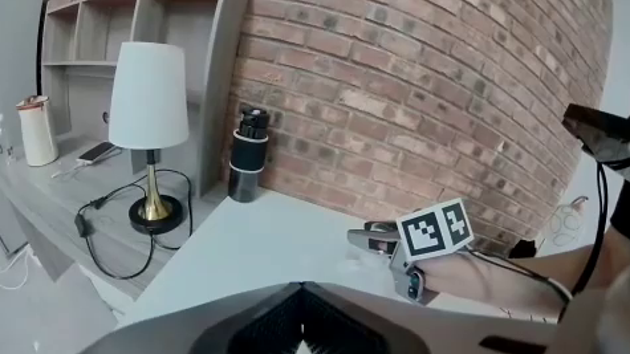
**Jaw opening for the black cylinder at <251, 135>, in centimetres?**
About 8.6 centimetres, judging by the image.

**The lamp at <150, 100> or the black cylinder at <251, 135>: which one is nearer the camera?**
That would be the lamp.

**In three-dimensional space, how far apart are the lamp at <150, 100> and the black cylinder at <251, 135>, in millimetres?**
The distance is about 236 millimetres.

